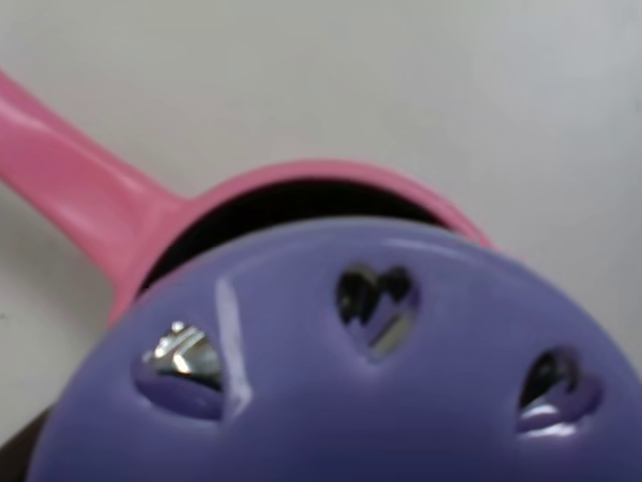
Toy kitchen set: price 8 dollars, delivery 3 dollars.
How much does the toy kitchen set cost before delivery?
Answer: The toy kitchen set costs 8 dollars.
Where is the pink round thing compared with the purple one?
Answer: Partly under it
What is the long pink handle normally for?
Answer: Holding and lifting
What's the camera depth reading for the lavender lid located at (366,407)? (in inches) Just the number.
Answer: 3.2
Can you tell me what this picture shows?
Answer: A purple lid with heart-shaped cutouts partly covers a round pink pan with a handle, on a pale grey surface.
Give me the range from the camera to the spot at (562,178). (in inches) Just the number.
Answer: 7.8
